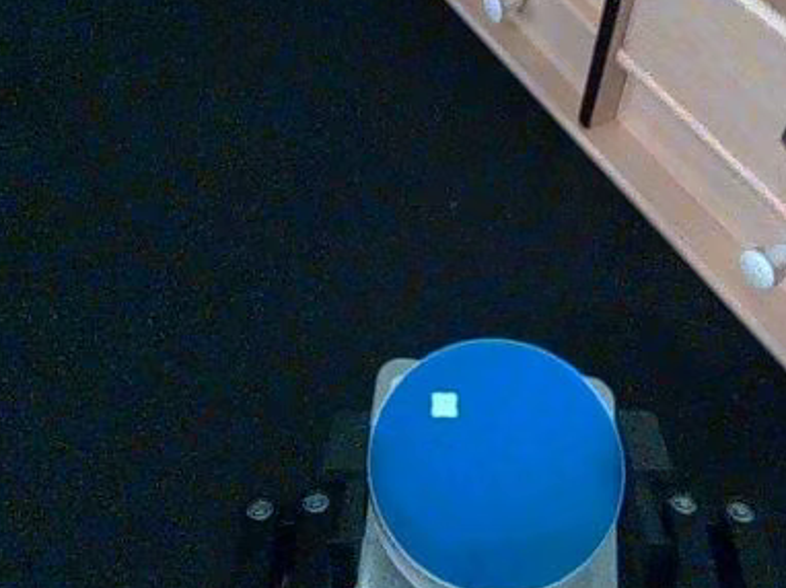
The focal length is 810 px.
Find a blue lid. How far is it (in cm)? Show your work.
Position in the image: (494, 445)
Endpoints: (404, 376), (588, 559)
Apparent size = √((588 − 404)² + (559 − 376)²) = 260 px
Real size ≈ 4.7 cm
Depth = focal length × real size ÷ apparent size = 810 × 4.7 ÷ 260 = 14.6 cm
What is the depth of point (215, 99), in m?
0.301
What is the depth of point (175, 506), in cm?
21.5
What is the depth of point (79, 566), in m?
0.205
